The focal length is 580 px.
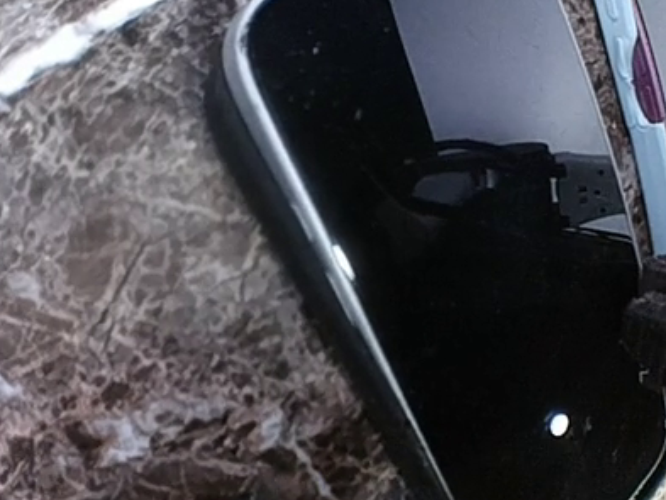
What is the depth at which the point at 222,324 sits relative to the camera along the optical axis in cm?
9.6

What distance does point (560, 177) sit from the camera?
108 mm

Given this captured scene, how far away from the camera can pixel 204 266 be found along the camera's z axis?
0.10 metres

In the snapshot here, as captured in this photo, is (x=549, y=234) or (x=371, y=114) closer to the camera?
(x=371, y=114)

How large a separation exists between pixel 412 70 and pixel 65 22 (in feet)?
0.19

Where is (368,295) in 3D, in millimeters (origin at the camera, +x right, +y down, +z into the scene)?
(5, 7, 89)

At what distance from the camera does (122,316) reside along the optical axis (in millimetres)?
89

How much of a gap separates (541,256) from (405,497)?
0.06 metres

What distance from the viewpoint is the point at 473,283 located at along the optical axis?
99mm

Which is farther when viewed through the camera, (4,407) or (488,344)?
(488,344)

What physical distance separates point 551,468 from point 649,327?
0.04 meters

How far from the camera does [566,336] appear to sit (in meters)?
0.11

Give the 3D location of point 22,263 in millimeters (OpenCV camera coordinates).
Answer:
(-48, 3, 82)

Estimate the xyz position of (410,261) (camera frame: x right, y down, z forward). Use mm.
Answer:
(12, 2, 92)

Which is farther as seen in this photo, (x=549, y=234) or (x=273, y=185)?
(x=549, y=234)

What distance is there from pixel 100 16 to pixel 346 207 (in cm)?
5.2

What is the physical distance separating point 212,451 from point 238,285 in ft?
0.10

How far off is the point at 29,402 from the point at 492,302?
0.08m

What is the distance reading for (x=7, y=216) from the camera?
0.08 meters

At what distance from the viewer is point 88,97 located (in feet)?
0.28

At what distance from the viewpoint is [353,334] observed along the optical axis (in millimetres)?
90
